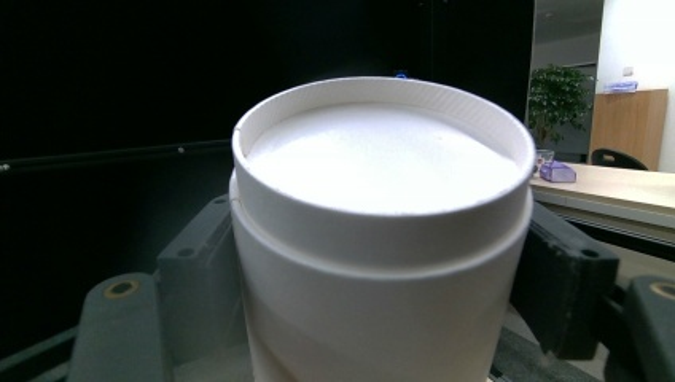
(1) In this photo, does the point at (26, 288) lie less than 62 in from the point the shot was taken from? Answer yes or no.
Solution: Yes.
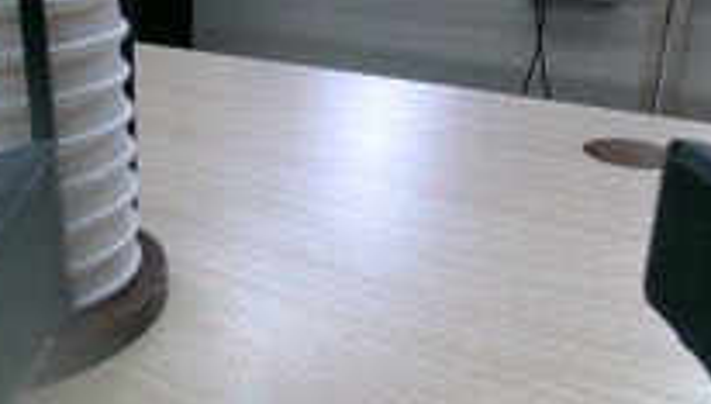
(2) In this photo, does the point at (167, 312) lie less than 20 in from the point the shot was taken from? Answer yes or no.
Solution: Yes.
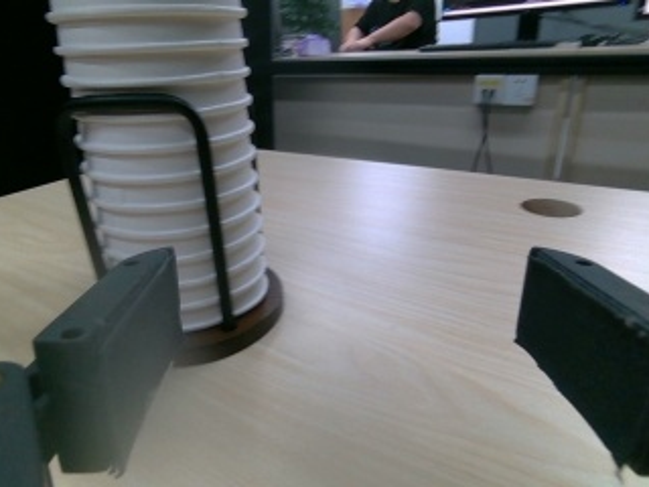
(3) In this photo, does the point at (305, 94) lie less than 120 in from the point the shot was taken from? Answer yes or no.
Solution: Yes.
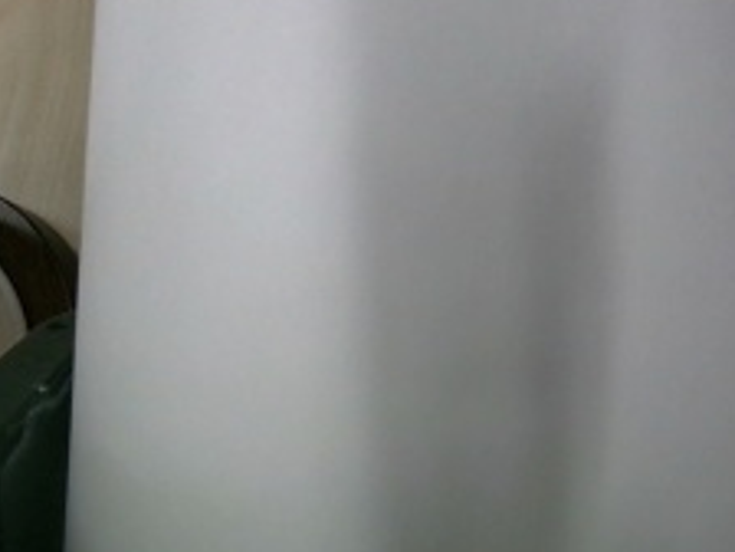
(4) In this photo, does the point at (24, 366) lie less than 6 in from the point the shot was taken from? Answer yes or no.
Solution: Yes.
